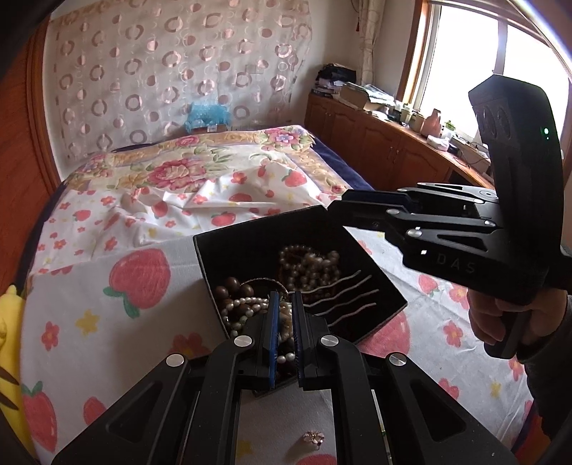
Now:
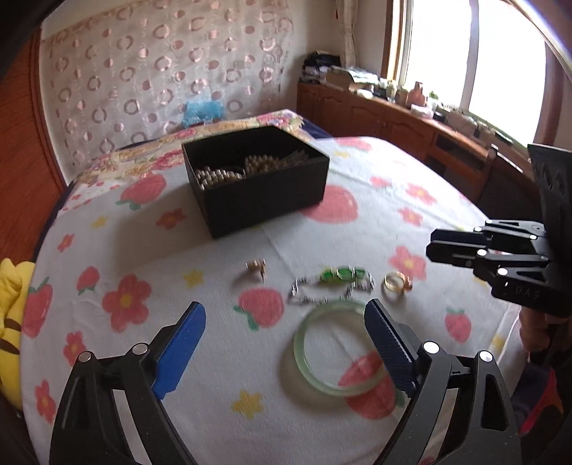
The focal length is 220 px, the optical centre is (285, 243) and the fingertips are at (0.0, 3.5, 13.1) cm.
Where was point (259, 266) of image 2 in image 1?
[316, 439]
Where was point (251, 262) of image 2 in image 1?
[308, 435]
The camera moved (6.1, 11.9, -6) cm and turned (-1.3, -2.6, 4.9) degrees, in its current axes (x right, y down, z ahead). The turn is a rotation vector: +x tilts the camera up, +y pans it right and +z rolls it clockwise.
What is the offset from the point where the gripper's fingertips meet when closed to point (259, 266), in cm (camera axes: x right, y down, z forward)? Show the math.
Match in image 1: (316, 439)
Lens distortion: too large to triangulate
Depth ~ 17.2 cm
Right of the camera = (x - centre x) * depth / focal length = (259 - 285) * 17.2 / 220 = -2.0 cm
Down from the camera = (y - centre y) * depth / focal length = (266 - 243) * 17.2 / 220 = 1.8 cm
Offset = (right, down, depth) - fingertips = (-2.0, 1.8, 17.2) - (0.0, 3.5, 13.1) = (-2.0, -1.7, 4.1) cm
Would the fingertips close on that exact spot? no
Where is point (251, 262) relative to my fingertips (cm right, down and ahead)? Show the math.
Match in image 1: (308, 435)
Lens distortion: too large to triangulate
Depth ~ 17.3 cm
Right of the camera = (x - centre x) * depth / focal length = (251 - 285) * 17.3 / 220 = -2.7 cm
Down from the camera = (y - centre y) * depth / focal length = (262 - 243) * 17.3 / 220 = 1.5 cm
Offset = (right, down, depth) - fingertips = (-2.7, 1.5, 17.3) - (0.0, 3.5, 13.1) = (-2.7, -2.0, 4.2) cm
Would the fingertips close on that exact spot? no
